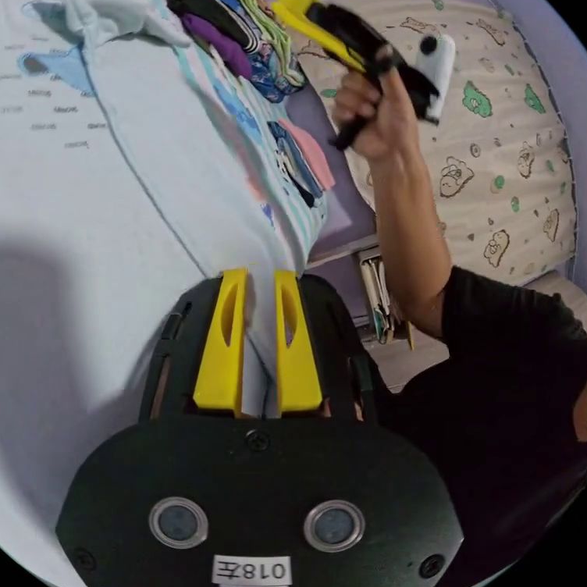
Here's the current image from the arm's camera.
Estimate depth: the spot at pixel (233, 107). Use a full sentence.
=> From the viewpoint of this photo, the spot at pixel (233, 107) is 41 cm away.
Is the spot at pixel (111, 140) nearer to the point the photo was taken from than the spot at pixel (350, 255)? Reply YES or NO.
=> YES
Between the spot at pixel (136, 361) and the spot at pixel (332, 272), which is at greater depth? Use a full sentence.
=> Between the spot at pixel (136, 361) and the spot at pixel (332, 272), the object deeper in the scene is the spot at pixel (332, 272).
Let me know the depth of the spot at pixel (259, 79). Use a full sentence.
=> In this image, the depth of the spot at pixel (259, 79) is roughly 69 cm.
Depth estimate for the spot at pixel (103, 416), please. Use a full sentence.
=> The range from the camera to the spot at pixel (103, 416) is 7 cm.
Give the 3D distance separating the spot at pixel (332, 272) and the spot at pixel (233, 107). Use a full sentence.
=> The segment joining the spot at pixel (332, 272) and the spot at pixel (233, 107) has a length of 101 cm.
